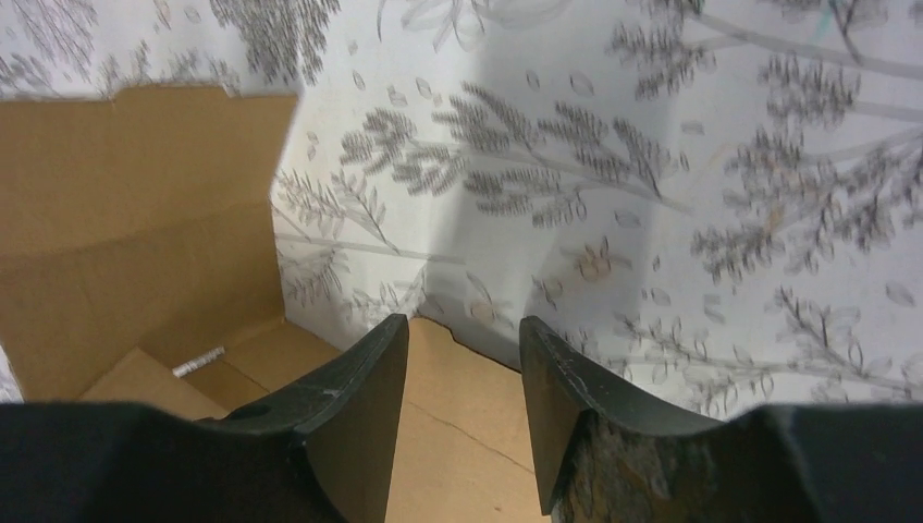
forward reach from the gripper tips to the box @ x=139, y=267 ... 14 mm
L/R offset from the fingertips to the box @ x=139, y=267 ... left 104 mm
